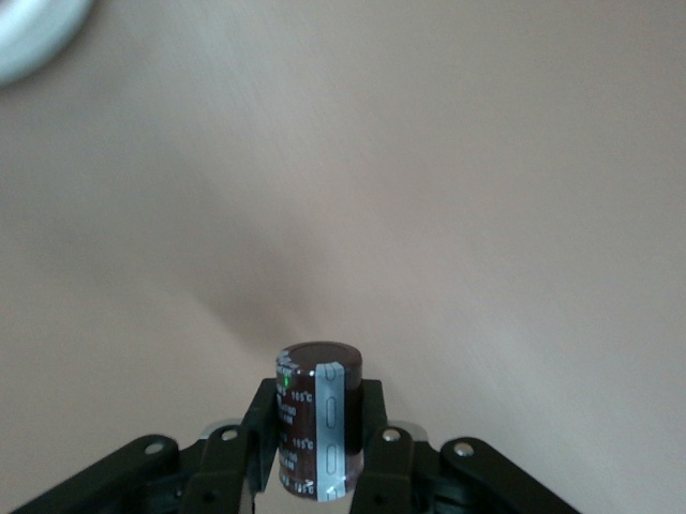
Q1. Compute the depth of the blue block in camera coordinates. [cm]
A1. Blue block not found

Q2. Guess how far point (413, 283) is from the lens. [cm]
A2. Around 22.1 centimeters

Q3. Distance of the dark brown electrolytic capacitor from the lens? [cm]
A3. Around 13.1 centimeters

